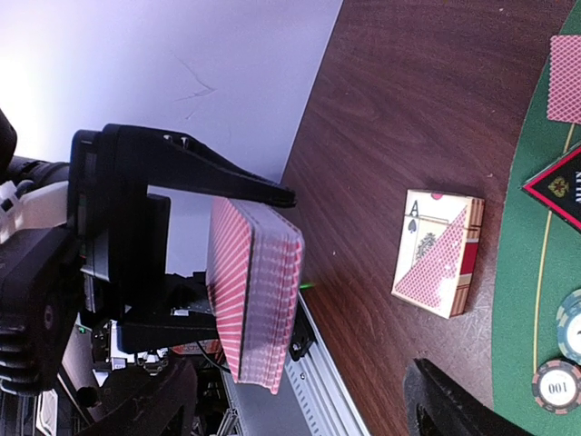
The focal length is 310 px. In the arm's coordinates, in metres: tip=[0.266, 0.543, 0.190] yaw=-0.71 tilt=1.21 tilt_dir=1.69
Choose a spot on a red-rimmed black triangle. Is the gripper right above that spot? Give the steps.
Red-rimmed black triangle: at (556, 186)
Where the gripper would land: (299, 380)
Gap right in the picture ≈ 0.045 m
Gap up in the picture ≈ 0.080 m
Picture right, in the arm's axes = (cos(yaw), sin(yaw)) = (cos(-0.71), sin(-0.71)) = (0.758, -0.652)
Picture up, in the arm's axes = (-sin(yaw), cos(yaw)) = (0.652, 0.758)
Move = gap right × picture right + gap up × picture up = 0.045 × (0.758, -0.652) + 0.080 × (0.652, 0.758) = (0.086, 0.031) m
Target = tip + move = (0.266, 0.543) + (0.086, 0.031) = (0.352, 0.574) m
Distance to move = √(0.086² + 0.031²) = 0.091 m
Lined up (within 0.02 m)? 0.091 ≥ 0.02, so no
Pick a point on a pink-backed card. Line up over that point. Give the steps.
Pink-backed card: at (255, 252)
Where the gripper would land: (299, 380)
Gap right in the picture ≈ 0.006 m (measured parallel to the ground, though from here the point appears left of the landing spot)
Gap up in the picture ≈ 0.042 m
Picture right, in the arm's axes = (cos(yaw), sin(yaw)) = (cos(-0.71), sin(-0.71)) = (0.758, -0.652)
Picture up, in the arm's axes = (-sin(yaw), cos(yaw)) = (0.652, 0.758)
Move = gap right × picture right + gap up × picture up = 0.006 × (0.758, -0.652) + 0.042 × (0.652, 0.758) = (0.032, 0.028) m
Target = tip + move = (0.266, 0.543) + (0.032, 0.028) = (0.298, 0.571) m
Distance to move = √(0.032² + 0.028²) = 0.043 m
Lined up before moving (within 0.02 m)? 0.043 ≥ 0.02, so no
